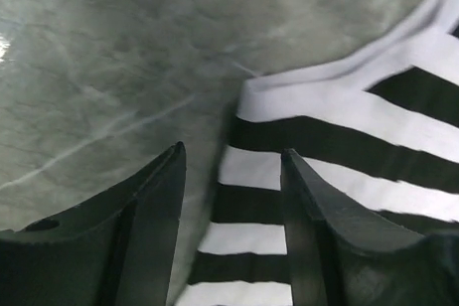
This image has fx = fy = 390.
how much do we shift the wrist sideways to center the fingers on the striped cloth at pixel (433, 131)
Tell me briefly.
For the striped cloth: 103 mm right.
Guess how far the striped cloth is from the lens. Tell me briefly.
Estimated at 204 mm.
